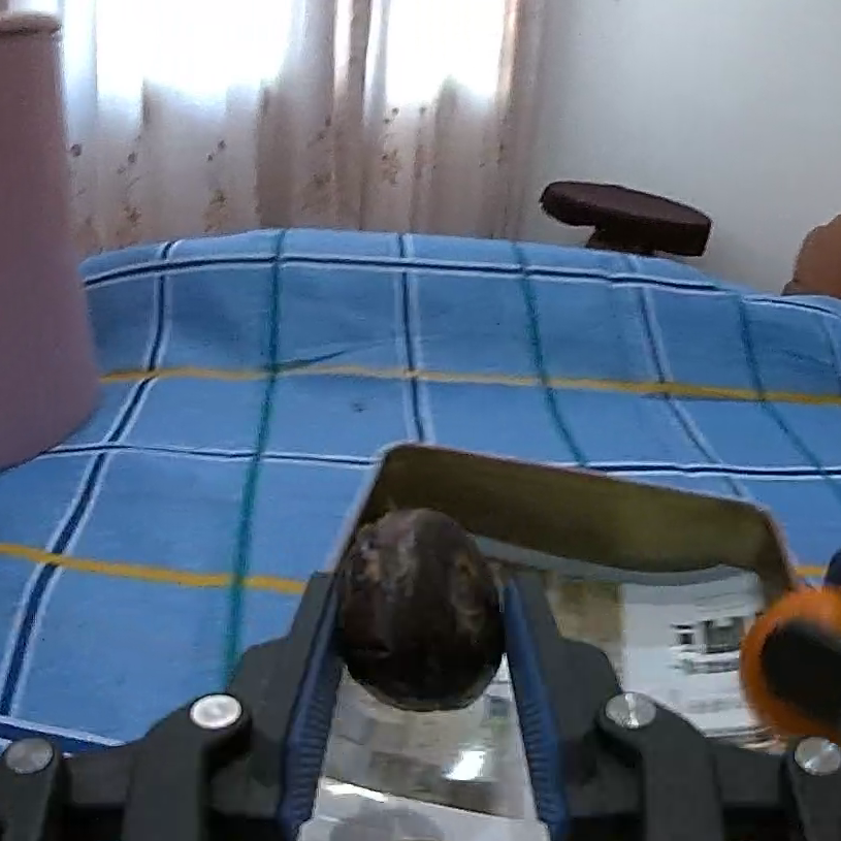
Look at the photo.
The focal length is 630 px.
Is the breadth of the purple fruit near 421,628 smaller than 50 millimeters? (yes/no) Yes.
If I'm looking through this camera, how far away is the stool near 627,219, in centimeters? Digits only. 188.5
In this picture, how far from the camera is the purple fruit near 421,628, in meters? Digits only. 0.103
